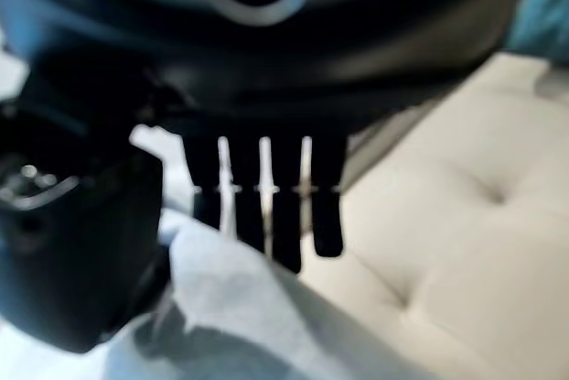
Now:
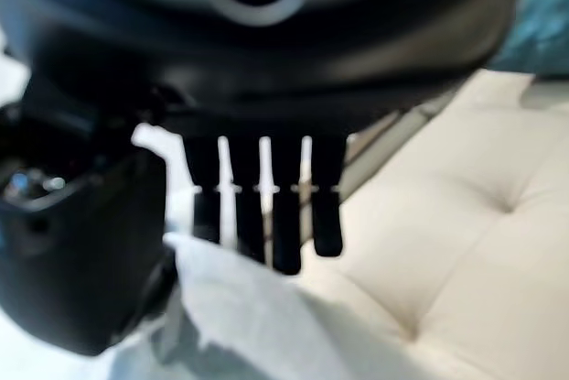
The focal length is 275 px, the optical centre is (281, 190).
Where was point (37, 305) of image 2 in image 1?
on the gripper
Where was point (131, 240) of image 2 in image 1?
on the gripper
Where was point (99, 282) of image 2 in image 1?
on the gripper
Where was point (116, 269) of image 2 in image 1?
on the gripper
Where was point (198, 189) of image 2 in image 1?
on the gripper
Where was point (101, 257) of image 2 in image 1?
on the gripper
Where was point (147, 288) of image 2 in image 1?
on the gripper
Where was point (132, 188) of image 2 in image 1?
on the gripper
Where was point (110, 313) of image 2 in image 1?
on the gripper
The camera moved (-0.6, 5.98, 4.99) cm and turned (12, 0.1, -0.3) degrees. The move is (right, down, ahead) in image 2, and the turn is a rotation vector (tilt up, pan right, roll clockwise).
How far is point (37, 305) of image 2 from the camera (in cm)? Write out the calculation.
In image 1: it moves with the camera, so can't triangulate
Depth by eye ~ 6.2 cm
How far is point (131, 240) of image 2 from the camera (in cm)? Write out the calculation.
In image 1: it moves with the camera, so can't triangulate
Depth by eye ~ 7.1 cm
